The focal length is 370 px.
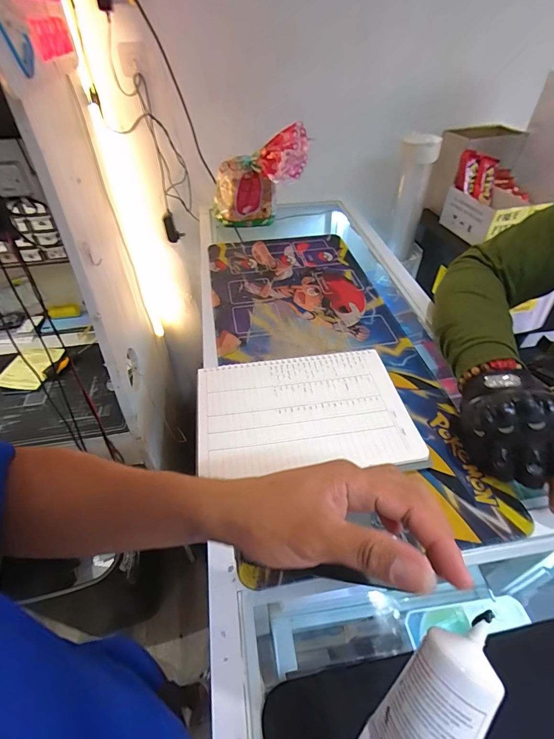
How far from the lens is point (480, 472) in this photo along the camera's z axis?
40.9cm

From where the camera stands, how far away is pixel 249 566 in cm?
34.4

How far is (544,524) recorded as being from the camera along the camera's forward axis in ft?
1.22

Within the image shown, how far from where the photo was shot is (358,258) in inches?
39.96

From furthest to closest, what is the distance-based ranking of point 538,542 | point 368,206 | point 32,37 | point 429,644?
point 368,206 > point 32,37 > point 538,542 > point 429,644

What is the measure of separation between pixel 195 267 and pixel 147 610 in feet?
3.60

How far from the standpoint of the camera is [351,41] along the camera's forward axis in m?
0.75

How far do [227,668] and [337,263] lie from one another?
65.7 centimetres

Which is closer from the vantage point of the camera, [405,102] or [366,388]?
[366,388]

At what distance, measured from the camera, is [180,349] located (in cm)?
120.1

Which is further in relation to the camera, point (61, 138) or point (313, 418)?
point (61, 138)

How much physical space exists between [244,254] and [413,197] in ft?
1.43

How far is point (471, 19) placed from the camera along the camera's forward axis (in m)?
0.88

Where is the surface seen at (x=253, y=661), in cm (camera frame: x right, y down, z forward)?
(-1.9, 23.7, 29.8)

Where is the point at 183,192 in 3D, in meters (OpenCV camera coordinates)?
(-0.232, -0.438, 0.912)

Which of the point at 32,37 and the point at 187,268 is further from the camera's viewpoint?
the point at 187,268

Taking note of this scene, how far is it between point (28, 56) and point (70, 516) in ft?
1.79

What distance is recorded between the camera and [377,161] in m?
1.15

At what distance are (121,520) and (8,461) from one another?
4.69 inches

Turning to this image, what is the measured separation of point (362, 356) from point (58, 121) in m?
0.62

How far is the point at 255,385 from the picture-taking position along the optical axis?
494 millimetres

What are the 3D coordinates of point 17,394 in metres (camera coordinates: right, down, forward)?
(-0.603, 0.057, 0.857)

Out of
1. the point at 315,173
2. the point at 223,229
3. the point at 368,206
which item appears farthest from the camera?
the point at 368,206
